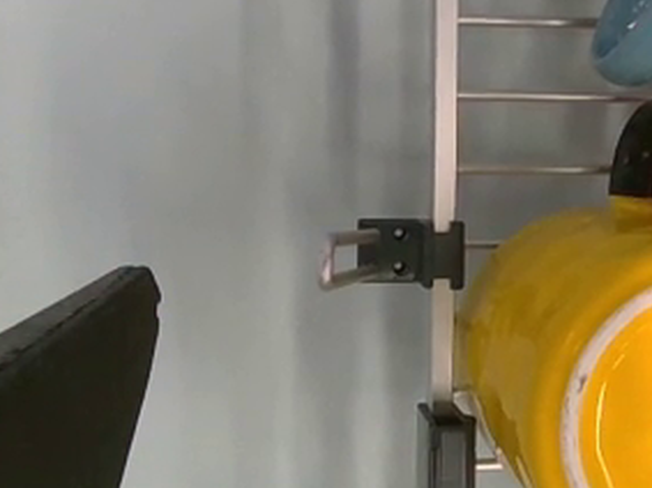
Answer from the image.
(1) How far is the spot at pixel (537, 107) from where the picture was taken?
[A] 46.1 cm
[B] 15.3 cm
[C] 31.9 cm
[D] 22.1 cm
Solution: [C]
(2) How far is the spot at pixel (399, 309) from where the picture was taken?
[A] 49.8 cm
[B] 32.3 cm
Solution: [B]
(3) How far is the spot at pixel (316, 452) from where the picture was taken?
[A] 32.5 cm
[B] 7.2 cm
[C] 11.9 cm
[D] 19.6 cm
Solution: [A]
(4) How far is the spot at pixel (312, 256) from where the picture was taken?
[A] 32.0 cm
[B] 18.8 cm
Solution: [A]
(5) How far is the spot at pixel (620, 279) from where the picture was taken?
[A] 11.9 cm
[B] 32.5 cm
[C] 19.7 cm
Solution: [C]
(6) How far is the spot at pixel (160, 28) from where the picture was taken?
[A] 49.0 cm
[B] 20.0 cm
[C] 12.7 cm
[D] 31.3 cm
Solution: [D]
